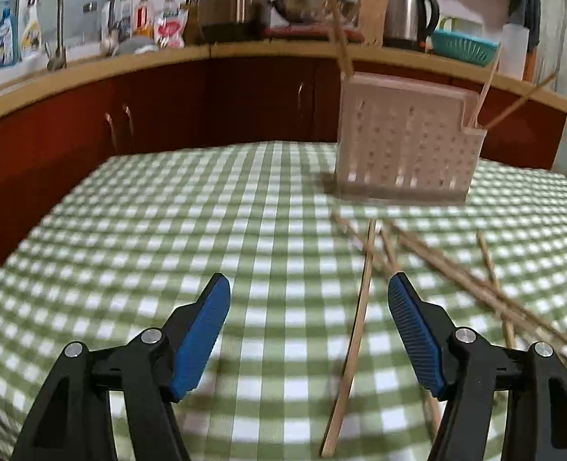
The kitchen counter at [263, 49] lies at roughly 708 millimetres from the camera.
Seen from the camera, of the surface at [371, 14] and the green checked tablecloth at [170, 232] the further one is the surface at [371, 14].
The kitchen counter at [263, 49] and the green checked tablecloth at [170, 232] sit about 664 millimetres from each other.
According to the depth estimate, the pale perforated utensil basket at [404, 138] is 286 millimetres from the camera.
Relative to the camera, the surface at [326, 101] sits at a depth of 736 millimetres.
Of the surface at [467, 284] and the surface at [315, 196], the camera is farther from the surface at [315, 196].
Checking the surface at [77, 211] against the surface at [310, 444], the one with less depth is the surface at [310, 444].
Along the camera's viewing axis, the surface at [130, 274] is 239 millimetres out.
